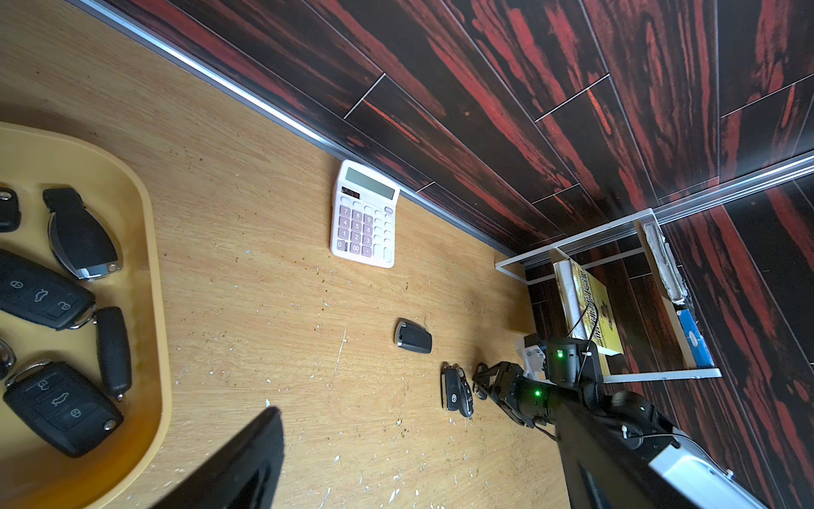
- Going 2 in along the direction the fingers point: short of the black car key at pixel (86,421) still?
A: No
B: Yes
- B
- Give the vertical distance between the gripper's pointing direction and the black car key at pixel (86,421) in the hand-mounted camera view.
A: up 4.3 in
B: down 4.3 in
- B
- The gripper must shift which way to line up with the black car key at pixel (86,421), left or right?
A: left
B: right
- A
